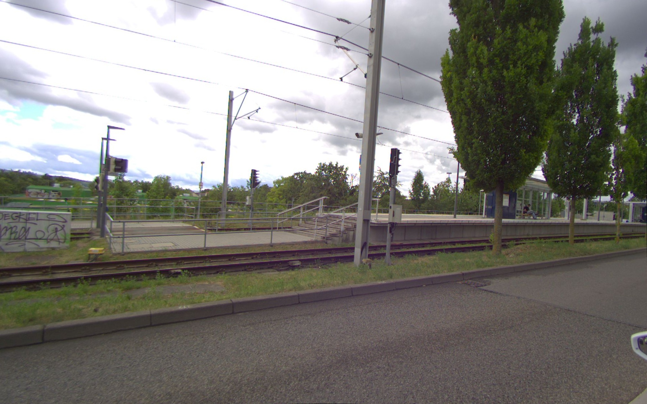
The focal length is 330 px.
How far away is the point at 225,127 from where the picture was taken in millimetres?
19099

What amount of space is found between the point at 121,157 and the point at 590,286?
1495 centimetres

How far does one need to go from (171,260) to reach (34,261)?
3984 millimetres

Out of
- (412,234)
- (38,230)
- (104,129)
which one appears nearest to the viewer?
(38,230)

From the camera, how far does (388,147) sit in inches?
379

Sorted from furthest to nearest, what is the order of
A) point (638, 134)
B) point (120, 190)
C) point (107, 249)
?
point (120, 190) → point (638, 134) → point (107, 249)

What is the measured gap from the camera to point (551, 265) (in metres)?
9.04

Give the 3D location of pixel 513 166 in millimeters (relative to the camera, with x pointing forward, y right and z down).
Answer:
(9969, 5637, -1109)

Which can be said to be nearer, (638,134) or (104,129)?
(104,129)

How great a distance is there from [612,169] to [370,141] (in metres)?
15.3

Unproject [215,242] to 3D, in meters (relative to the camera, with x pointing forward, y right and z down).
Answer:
(11.74, -3.93, 1.30)

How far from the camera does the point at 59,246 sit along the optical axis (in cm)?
1099

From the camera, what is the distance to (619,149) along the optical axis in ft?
54.1

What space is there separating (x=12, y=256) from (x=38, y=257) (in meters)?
0.74

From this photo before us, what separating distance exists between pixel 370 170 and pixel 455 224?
1140 cm

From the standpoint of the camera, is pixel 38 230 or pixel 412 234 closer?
pixel 38 230

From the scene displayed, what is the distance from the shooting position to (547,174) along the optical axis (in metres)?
14.0

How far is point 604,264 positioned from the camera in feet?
30.5

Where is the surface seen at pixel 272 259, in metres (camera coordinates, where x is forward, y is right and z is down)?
(9.63, -1.55, 1.55)

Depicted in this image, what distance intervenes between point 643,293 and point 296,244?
31.7 feet

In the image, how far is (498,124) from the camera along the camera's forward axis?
957 cm

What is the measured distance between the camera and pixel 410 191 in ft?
130

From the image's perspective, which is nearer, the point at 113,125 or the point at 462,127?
the point at 462,127
